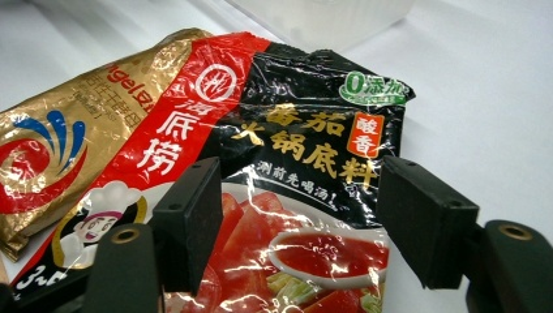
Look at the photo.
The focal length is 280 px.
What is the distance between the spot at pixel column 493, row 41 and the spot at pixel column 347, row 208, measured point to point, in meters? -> 0.249
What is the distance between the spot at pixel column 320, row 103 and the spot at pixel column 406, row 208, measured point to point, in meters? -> 0.103
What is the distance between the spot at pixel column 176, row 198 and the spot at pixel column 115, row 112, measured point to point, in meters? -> 0.126
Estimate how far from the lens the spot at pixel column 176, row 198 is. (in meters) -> 0.071
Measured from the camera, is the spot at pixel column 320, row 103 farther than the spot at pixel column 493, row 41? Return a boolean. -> false
